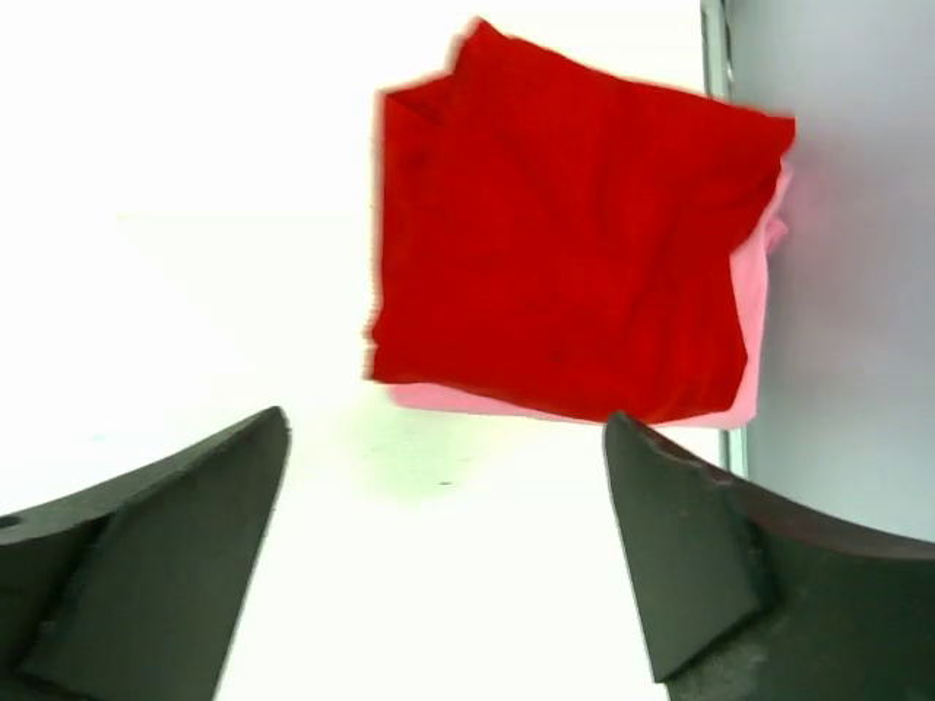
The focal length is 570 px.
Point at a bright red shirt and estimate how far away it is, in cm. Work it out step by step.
Pixel: (570, 263)
Edge pixels: (553, 419), (592, 69)
Span in pixels = √((592 - 553)² + (419 - 69)²) = 352 px
Physical span ≈ 22.3 cm
Depth = focal length · physical span / span in pixels = 570 · 22.3 / 352 = 36.1 cm
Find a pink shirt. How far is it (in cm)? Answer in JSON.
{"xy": [756, 307], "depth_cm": 36.0}
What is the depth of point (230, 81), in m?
0.360
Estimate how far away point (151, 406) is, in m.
0.361
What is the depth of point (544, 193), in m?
0.353
